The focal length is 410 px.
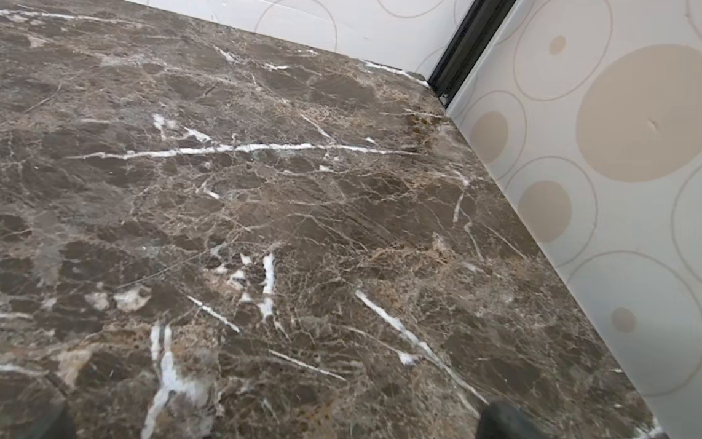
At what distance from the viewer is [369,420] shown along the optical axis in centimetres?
20.2

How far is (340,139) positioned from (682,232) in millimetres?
257

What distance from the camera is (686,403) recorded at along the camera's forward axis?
345 mm

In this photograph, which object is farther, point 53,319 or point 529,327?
point 529,327

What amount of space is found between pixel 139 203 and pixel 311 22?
1.103ft

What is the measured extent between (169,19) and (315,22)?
0.572 ft

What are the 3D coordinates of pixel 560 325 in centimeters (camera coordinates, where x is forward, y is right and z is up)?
(30.8, 13.4, -6.4)

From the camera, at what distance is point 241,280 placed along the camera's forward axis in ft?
0.72

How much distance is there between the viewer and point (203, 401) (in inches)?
6.77

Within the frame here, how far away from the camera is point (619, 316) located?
38.5cm

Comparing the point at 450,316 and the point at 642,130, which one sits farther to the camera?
the point at 642,130

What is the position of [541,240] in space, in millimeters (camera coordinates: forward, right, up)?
(449, 181, -17)

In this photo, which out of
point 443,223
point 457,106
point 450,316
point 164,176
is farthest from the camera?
point 457,106

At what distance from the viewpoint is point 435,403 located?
0.23 m

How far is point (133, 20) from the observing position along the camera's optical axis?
339mm

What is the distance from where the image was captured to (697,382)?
0.34m

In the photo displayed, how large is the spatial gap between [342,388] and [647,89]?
346 mm

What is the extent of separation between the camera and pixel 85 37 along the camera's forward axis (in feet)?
0.97

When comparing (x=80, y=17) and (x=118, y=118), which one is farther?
(x=80, y=17)

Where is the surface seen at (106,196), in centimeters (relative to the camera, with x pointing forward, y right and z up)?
(21.2, -13.8, 1.2)

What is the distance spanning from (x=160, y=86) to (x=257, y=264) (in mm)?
166

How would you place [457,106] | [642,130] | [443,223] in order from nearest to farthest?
[443,223] → [642,130] → [457,106]

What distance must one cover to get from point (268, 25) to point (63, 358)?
40.5 cm
